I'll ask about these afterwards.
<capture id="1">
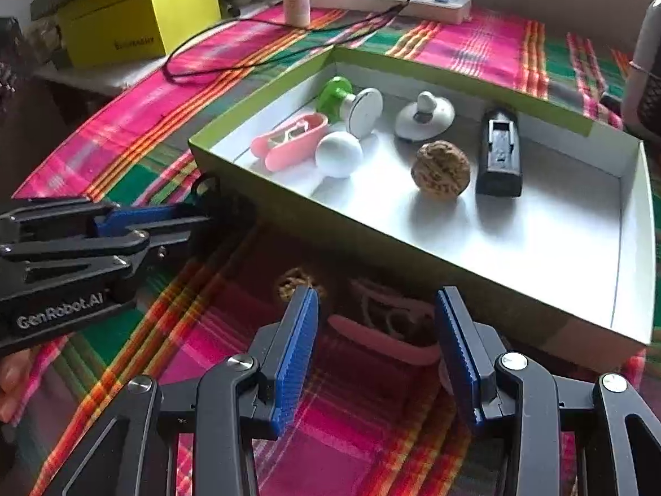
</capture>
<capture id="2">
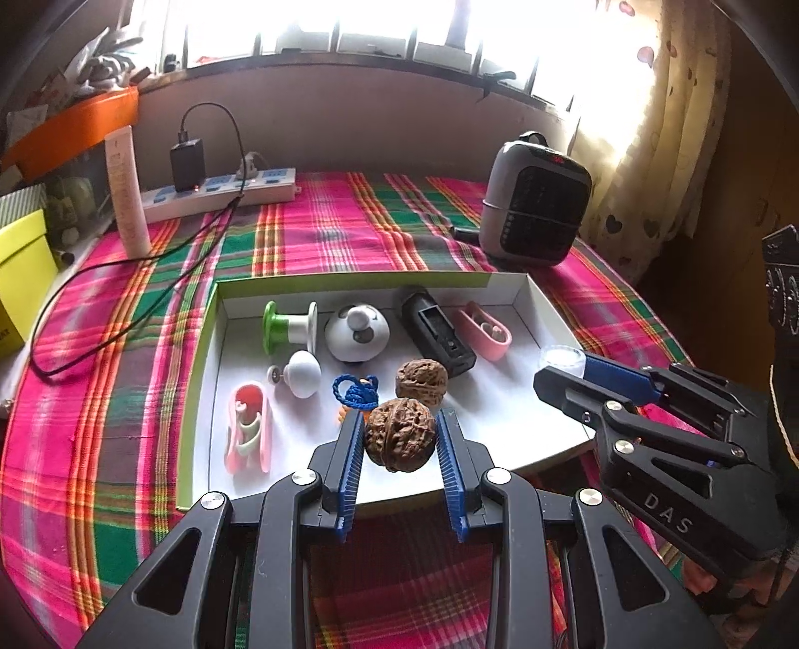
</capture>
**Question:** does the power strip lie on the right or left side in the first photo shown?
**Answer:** Right.

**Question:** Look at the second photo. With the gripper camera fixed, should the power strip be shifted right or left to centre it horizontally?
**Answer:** Right.

